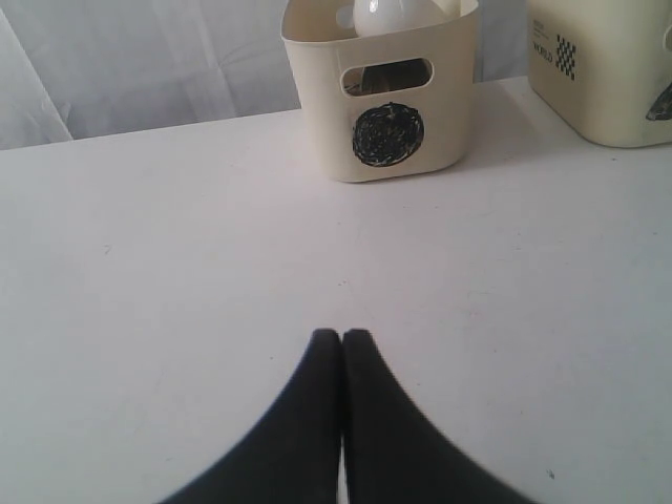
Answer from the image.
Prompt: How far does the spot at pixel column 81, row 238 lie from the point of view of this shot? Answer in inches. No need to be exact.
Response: The spot at pixel column 81, row 238 sits about 20 inches away.

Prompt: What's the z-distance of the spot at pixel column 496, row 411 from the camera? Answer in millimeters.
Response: Depth: 286 millimeters.

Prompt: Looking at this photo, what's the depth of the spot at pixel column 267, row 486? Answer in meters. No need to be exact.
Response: Roughly 0.06 meters.

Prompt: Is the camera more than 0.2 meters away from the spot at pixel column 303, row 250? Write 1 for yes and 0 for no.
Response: 1

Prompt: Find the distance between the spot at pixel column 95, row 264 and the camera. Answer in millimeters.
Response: Somewhere near 469 millimeters.

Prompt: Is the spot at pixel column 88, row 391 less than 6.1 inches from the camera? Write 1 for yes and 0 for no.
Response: 0

